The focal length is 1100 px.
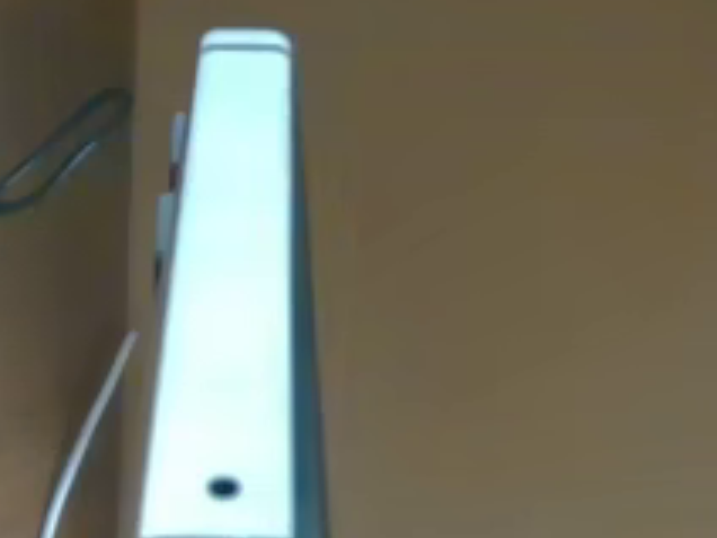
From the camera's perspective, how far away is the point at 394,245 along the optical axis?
0.837 meters

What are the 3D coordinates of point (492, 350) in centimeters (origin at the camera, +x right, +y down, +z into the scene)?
(9.6, 6.1, 82.0)

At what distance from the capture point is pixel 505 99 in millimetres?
824

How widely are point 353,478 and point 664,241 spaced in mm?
284

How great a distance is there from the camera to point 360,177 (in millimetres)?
843

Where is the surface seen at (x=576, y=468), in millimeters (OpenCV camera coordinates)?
(157, 146, 806)

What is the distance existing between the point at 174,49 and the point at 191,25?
0.073 ft

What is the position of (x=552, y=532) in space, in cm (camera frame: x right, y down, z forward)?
(14.1, 19.4, 80.8)

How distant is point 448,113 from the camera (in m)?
0.832

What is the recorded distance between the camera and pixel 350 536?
0.839 m

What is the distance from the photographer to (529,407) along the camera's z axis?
0.814m

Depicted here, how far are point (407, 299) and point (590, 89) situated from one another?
197 millimetres

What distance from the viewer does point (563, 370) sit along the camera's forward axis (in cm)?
80.9

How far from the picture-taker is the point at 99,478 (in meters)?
0.843

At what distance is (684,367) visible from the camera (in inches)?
31.25

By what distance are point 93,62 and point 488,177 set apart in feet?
0.980
